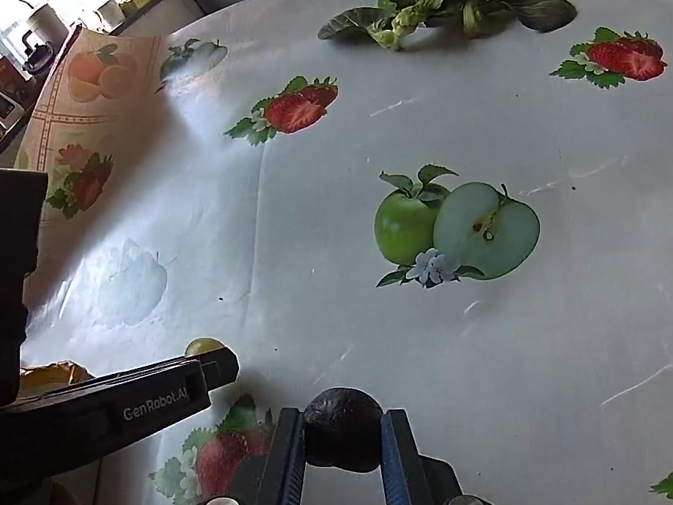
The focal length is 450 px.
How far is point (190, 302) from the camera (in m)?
0.301
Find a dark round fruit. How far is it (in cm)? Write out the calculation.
Position in the image: (341, 421)
Edges: (340, 467), (344, 388)
Apparent span = √((344 - 340)² + (467 - 388)²) = 79 px
Real span ≈ 2.3 cm
Distance from the camera = focal length × real span / apparent span = 450 × 2.3 / 79 = 13.1 cm
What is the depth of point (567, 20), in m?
0.277
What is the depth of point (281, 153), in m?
0.316
